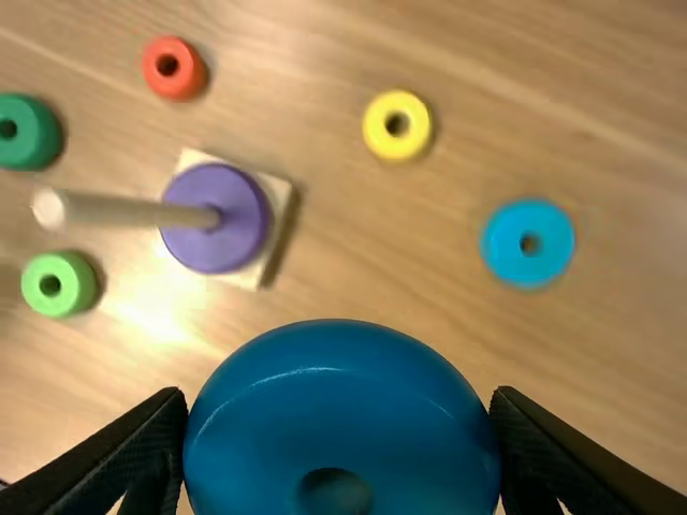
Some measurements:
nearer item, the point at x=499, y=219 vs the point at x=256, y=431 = The point at x=256, y=431.
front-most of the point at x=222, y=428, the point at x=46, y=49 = The point at x=222, y=428.
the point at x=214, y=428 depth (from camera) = 0.081 m.
